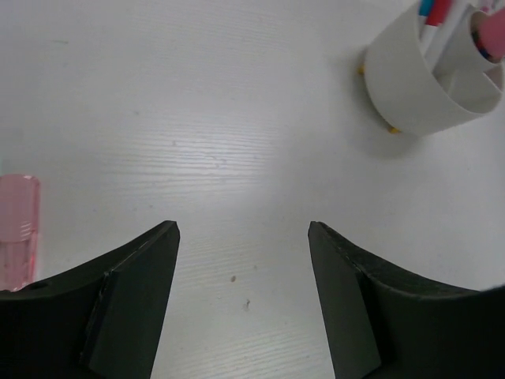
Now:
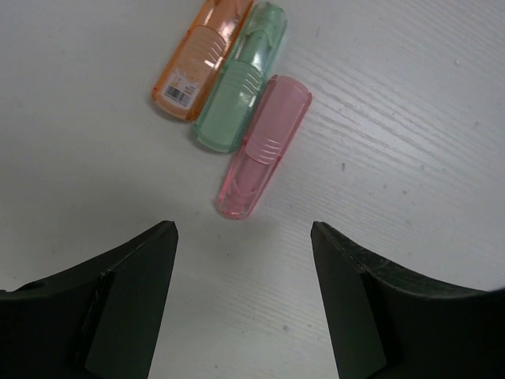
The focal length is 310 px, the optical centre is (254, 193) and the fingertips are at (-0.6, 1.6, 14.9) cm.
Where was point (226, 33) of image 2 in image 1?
out of view
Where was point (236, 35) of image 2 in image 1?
out of view
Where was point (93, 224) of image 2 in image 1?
out of view
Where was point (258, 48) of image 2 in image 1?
out of view
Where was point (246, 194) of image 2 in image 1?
[20, 270]
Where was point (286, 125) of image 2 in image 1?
[25, 205]
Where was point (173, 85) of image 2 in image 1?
out of view
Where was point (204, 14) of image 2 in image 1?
out of view
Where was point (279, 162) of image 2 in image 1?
[38, 232]
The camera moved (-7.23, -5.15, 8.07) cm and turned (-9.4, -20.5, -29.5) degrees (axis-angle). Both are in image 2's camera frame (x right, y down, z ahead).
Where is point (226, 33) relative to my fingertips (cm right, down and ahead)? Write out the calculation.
In image 1: out of view, so can't triangulate
Depth ≈ 16.4 cm
Right of the camera = (x - centre x) · depth / focal length = (226 - 254) · 16.4 / 310 = -1.5 cm
Down from the camera = (y - centre y) · depth / focal length = (33 - 193) · 16.4 / 310 = -8.5 cm
Offset = (right, down, depth) - fingertips = (-1.5, -8.5, 16.4) - (-0.6, 1.6, 14.9) = (-0.9, -10.1, 1.5) cm
Between the fingers? no
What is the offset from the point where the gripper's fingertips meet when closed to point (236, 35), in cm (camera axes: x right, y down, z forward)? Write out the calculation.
In image 1: out of view, so can't triangulate
Depth ≈ 16.6 cm
Right of the camera = (x - centre x) · depth / focal length = (236 - 254) · 16.6 / 310 = -1.0 cm
Down from the camera = (y - centre y) · depth / focal length = (35 - 193) · 16.6 / 310 = -8.5 cm
Offset = (right, down, depth) - fingertips = (-1.0, -8.5, 16.6) - (-0.6, 1.6, 14.9) = (-0.4, -10.1, 1.7) cm
Between the fingers? no
